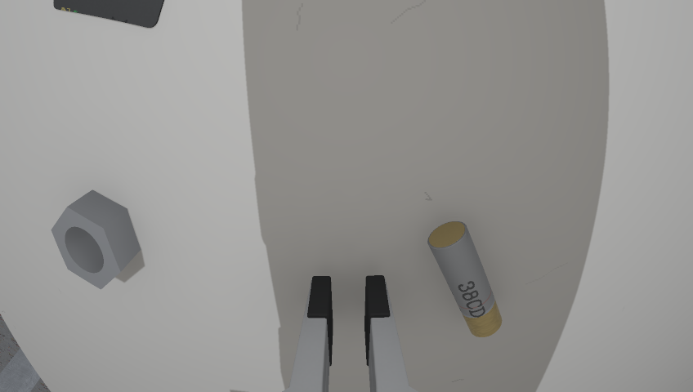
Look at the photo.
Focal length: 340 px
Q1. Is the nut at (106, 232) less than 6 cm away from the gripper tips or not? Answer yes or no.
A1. No.

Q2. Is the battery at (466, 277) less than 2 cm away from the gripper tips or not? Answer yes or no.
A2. No.

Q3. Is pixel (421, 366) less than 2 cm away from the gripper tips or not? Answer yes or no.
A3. No.

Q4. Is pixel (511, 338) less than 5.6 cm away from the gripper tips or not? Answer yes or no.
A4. No.

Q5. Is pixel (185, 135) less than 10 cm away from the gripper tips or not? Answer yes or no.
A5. Yes.

